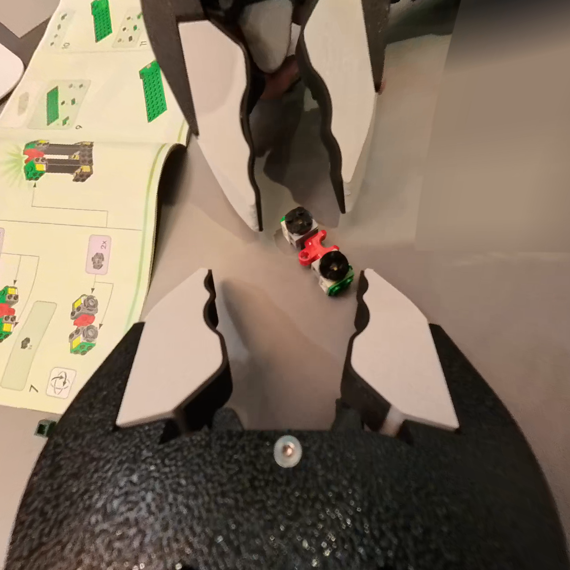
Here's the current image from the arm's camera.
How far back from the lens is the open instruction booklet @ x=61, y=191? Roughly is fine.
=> 7 in
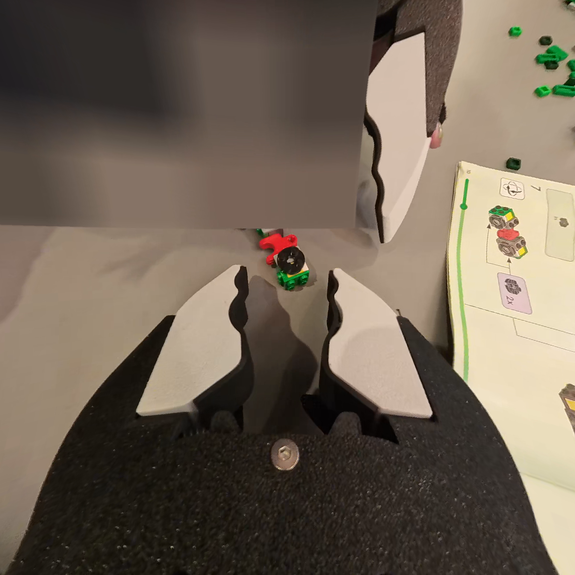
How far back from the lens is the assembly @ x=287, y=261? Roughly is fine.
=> 5 in
